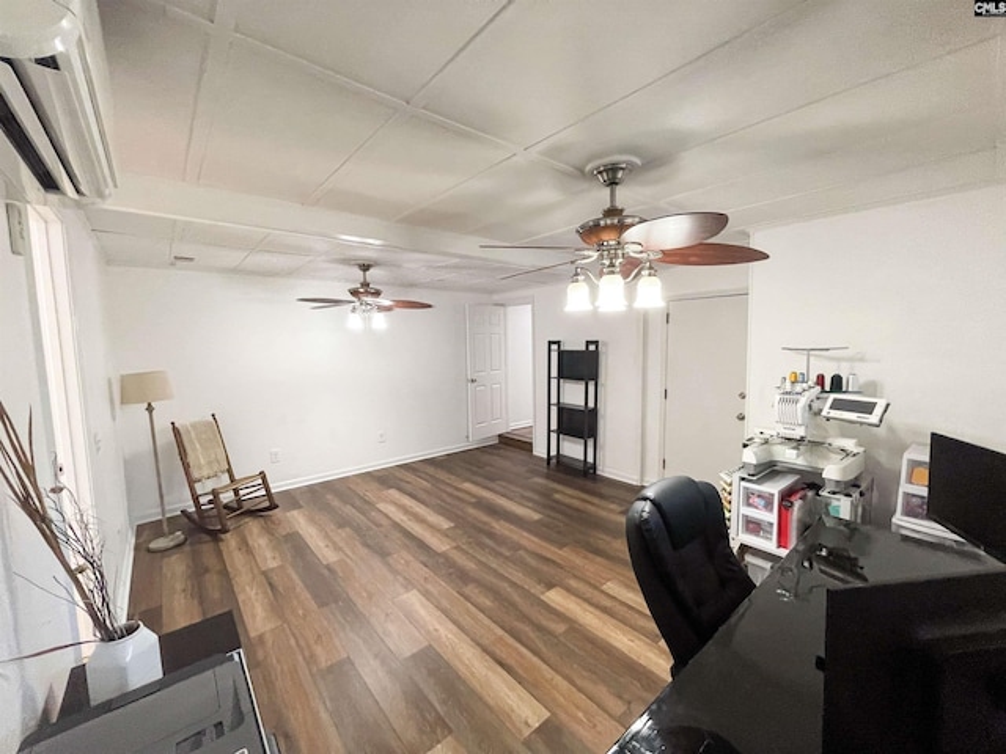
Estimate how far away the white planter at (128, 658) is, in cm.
98.0
